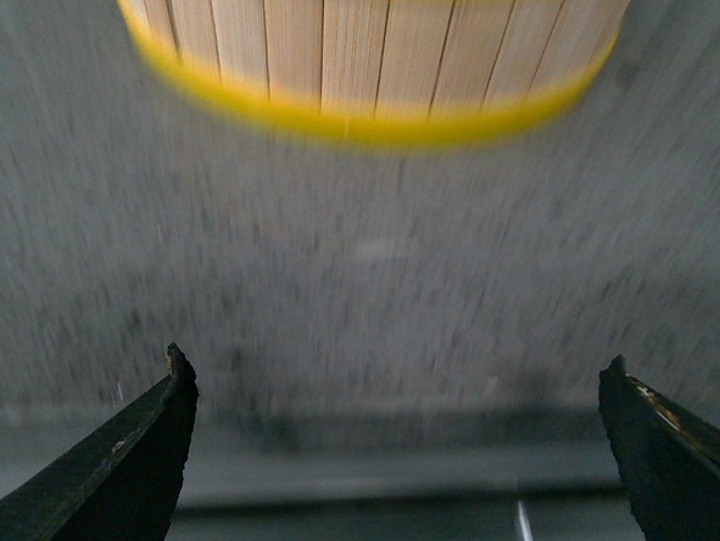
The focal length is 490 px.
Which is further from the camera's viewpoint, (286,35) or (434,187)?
(434,187)

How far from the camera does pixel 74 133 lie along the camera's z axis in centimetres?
16.7

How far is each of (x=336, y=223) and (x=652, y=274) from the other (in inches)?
3.92

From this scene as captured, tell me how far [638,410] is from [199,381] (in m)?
0.096

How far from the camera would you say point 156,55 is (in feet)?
0.581

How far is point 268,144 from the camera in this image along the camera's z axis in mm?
173

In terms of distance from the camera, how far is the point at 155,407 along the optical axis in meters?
0.081

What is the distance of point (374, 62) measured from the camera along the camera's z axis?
5.56 inches

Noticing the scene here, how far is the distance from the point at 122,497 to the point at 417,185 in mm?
127

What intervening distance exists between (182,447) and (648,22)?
0.971 ft

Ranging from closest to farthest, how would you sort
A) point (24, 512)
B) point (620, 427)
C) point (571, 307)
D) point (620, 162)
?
point (24, 512)
point (620, 427)
point (571, 307)
point (620, 162)

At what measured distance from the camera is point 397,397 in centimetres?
12.2

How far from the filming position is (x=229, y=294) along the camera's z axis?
0.134 meters

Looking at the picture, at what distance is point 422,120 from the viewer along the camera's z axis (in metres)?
0.158

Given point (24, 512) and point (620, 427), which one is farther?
point (620, 427)

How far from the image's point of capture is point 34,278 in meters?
0.132

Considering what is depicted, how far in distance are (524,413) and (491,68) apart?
0.100m

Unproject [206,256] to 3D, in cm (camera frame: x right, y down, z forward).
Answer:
(-4.5, -0.4, 14.1)

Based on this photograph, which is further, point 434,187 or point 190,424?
point 434,187

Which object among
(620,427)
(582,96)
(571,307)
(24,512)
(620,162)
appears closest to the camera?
(24,512)

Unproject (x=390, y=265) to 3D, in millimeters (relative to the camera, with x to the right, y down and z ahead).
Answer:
(9, -2, 145)

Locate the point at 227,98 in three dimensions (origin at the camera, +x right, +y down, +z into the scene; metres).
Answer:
(-0.045, -0.059, 0.165)

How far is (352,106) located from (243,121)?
0.158ft
